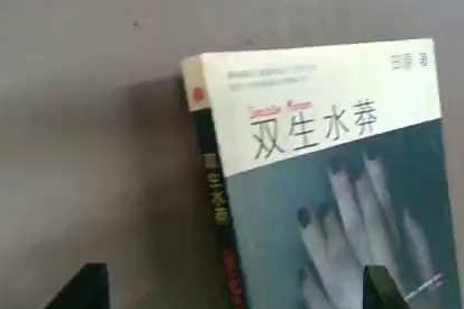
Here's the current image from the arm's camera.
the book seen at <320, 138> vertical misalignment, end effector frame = up: 1.6 in
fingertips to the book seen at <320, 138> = 3.2 in
